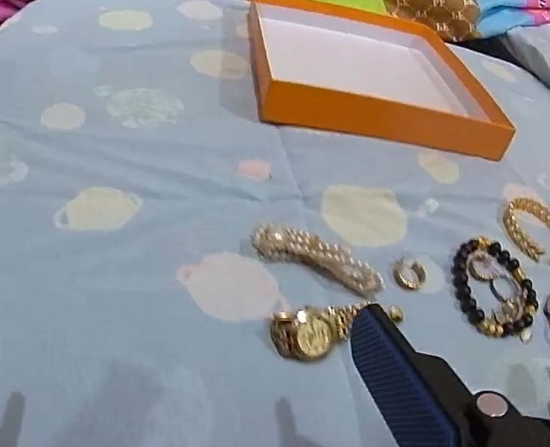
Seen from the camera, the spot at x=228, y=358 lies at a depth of 7.2 inches.
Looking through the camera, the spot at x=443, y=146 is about 13.0 inches away.
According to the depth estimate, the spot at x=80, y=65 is 12.3 inches from the camera.
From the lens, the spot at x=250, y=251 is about 8.9 inches away.
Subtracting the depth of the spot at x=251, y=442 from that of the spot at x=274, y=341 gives 1.3 inches.
